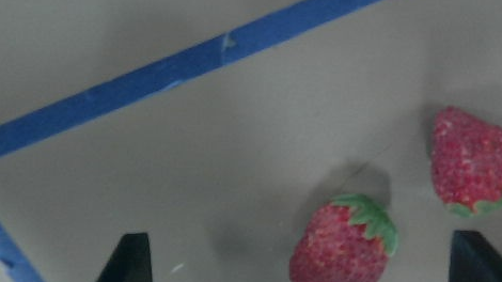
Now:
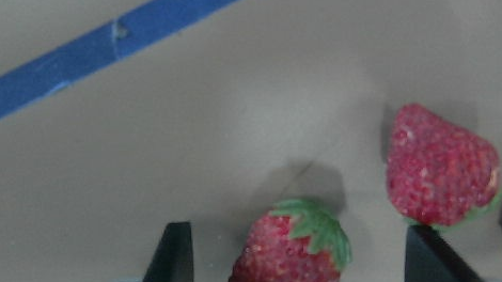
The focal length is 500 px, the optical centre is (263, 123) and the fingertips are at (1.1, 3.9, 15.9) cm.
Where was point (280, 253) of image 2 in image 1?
[340, 237]
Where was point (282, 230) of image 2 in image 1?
[342, 217]
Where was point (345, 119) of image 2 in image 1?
[398, 128]
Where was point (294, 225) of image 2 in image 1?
[352, 214]
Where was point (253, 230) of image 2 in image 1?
[315, 217]
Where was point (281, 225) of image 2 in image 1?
[341, 214]
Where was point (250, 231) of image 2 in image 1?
[312, 218]
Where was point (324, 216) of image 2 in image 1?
[377, 209]
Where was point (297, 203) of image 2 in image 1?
[354, 197]
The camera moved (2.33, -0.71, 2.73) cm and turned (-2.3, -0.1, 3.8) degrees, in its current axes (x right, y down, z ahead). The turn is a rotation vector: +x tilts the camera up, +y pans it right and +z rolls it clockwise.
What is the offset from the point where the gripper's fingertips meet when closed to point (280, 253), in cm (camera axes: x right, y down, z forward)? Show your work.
Match in image 1: (340, 237)
Lens distortion: small
Corrected for the turn = (340, 237) rotated by (2.3, 0.1, -3.8) degrees = (347, 211)
Disparity in x = 347 - 280 = 67 px
Pixels from centre = 347 - 263 = 84 px
Depth = (focal length * move right - pixels from centre * move ahead) / disparity = (500 * 2.33 - 84 * 2.73) / 67 = (1165 - 229.32) / 67 = 935.68 / 67 = 14.0 cm
Right of the camera = (x - centre x) * depth / focal length = (280 - 263) * 14.0 / 500 = 0.5 cm
Down from the camera = (y - centre y) * depth / focal length = (253 - 123) * 14.0 / 500 = 3.6 cm
From the fingertips = (right, down, depth) - fingertips = (0.5, 3.6, 14.0) - (1.1, 3.9, 15.9) = (-0.6, -0.3, -1.9) cm
Would the fingertips close on that exact spot? yes
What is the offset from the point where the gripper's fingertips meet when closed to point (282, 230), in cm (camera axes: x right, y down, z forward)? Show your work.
Match in image 1: (342, 217)
Lens distortion: small
Corrected for the turn = (342, 217) rotated by (2.3, 0.1, -3.8) degrees = (348, 191)
Disparity in x = 348 - 282 = 66 px
Pixels from centre = 348 - 263 = 85 px
Depth = (focal length * move right - pixels from centre * move ahead) / disparity = (500 * 2.33 - 85 * 2.73) / 66 = (1165 - 232.05) / 66 = 932.95 / 66 = 14.1 cm
Right of the camera = (x - centre x) * depth / focal length = (282 - 263) * 14.1 / 500 = 0.5 cm
Down from the camera = (y - centre y) * depth / focal length = (230 - 123) * 14.1 / 500 = 3.0 cm
From the fingertips = (right, down, depth) - fingertips = (0.5, 3.0, 14.1) - (1.1, 3.9, 15.9) = (-0.6, -0.9, -1.8) cm
Would the fingertips close on that exact spot? maybe
